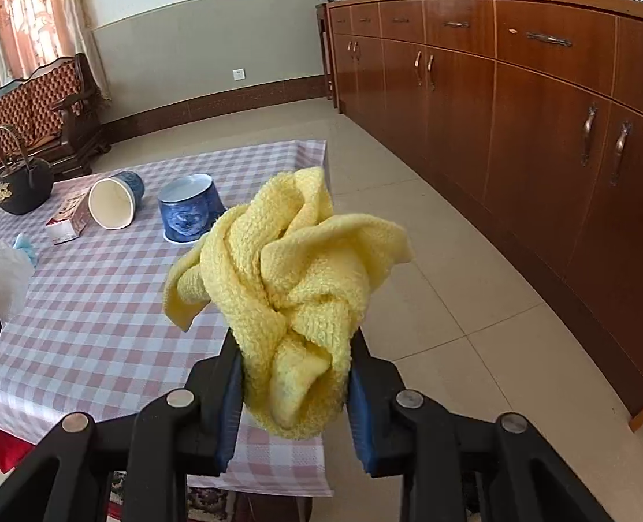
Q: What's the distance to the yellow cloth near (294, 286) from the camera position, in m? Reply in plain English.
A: Along the camera's viewing axis, the yellow cloth near (294, 286) is 0.107 m out.
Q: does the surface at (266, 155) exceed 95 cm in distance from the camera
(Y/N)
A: N
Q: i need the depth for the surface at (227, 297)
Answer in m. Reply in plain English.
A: From where the picture was taken, the surface at (227, 297) is about 0.104 m away.
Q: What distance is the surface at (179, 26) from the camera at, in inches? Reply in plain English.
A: In this image, the depth of the surface at (179, 26) is roughly 80.4 in.
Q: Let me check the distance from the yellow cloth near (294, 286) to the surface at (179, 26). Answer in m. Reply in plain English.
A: Measured point to point, the yellow cloth near (294, 286) and the surface at (179, 26) are 2.791 m apart.
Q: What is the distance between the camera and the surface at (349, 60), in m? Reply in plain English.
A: The estimated depth of the surface at (349, 60) from the camera is 1.799 m.
